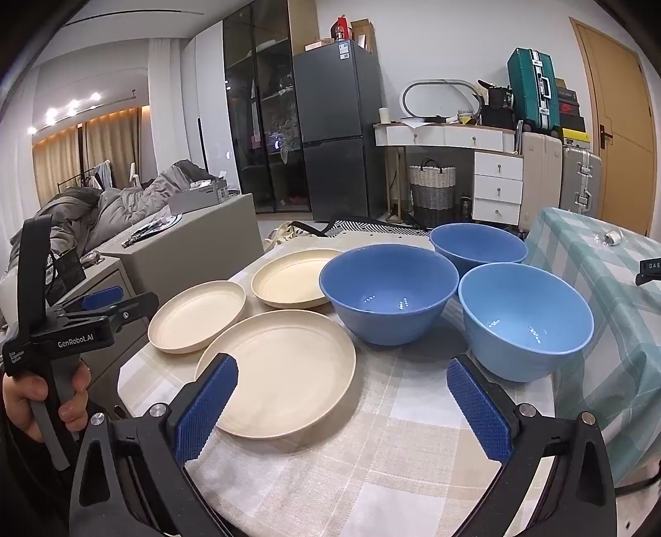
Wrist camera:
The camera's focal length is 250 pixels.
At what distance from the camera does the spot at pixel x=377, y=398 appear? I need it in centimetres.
24.8cm.
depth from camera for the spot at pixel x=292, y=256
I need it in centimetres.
53.3cm.
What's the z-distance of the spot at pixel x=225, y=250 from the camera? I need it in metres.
0.665m.
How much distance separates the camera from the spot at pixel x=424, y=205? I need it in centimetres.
165.9cm.
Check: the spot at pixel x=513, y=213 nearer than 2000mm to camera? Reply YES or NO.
YES.
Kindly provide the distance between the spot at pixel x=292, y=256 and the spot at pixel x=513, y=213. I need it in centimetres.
157.9cm.
